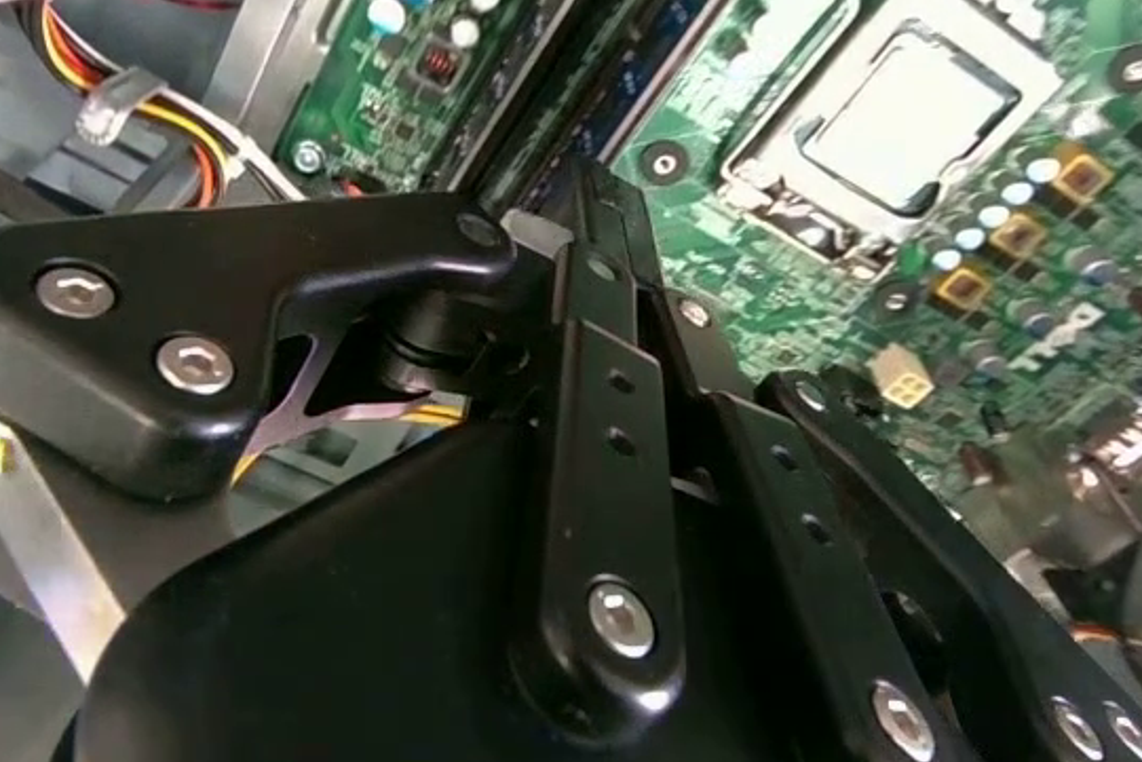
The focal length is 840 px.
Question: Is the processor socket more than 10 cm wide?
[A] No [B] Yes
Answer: [A] No

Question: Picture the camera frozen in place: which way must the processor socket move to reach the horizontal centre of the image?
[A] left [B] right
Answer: [A] left

